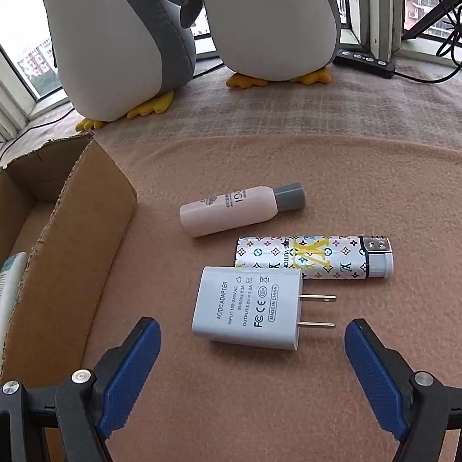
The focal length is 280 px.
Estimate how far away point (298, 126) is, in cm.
20.0
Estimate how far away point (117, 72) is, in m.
0.215
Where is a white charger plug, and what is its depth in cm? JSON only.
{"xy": [249, 306], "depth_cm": 11.6}
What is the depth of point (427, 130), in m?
0.174
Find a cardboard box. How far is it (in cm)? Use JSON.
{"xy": [61, 204], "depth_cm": 11.6}
